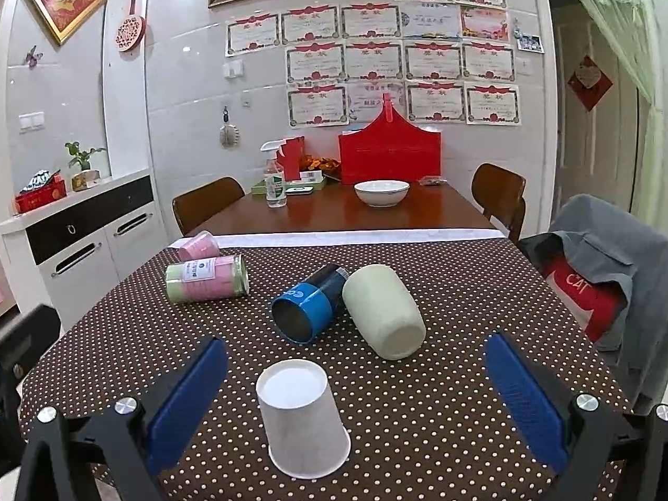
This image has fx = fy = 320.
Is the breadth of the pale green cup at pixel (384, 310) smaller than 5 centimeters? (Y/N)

N

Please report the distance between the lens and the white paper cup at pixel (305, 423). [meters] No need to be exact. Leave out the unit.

0.20

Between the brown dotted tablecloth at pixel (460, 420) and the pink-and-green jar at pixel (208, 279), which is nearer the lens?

brown dotted tablecloth

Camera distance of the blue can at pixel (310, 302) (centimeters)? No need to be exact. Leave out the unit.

37

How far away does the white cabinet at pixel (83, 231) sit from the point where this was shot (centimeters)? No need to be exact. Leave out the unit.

102

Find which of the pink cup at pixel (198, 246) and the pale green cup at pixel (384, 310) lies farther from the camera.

pink cup

